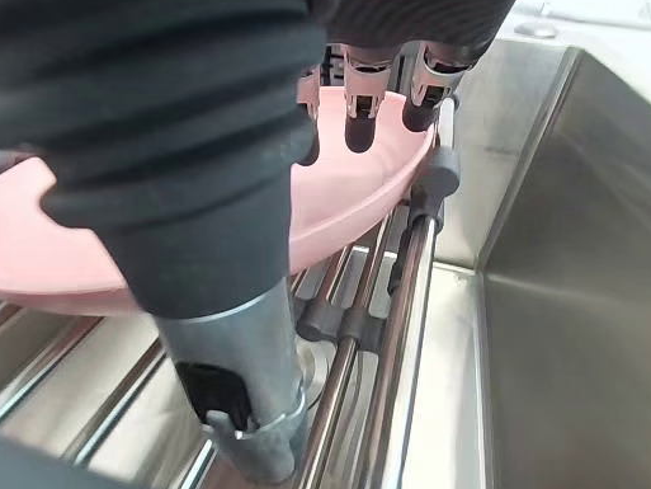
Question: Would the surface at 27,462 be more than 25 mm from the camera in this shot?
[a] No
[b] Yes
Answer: b

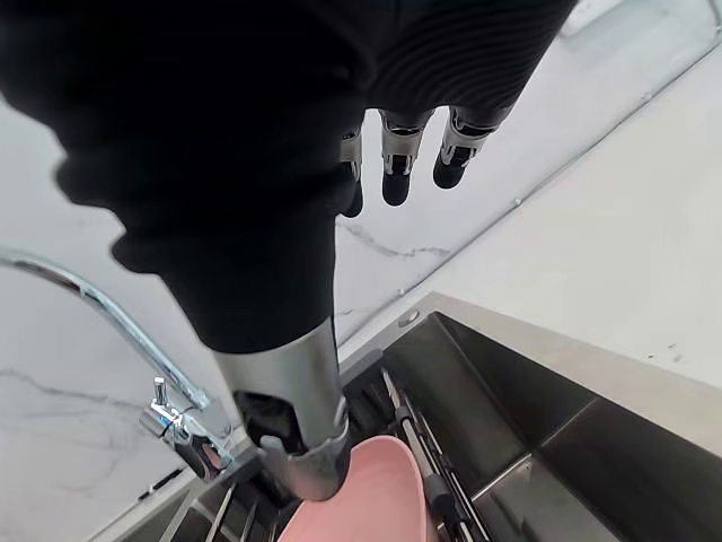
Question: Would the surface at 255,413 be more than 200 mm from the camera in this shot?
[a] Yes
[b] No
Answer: b

